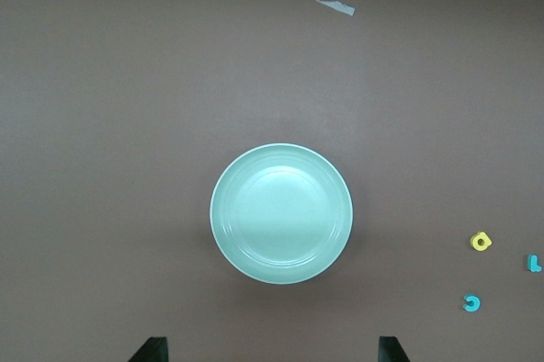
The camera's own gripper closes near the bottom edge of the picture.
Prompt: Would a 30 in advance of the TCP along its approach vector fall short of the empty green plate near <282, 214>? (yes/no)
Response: no

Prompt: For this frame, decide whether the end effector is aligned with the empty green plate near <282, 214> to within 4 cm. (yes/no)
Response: yes

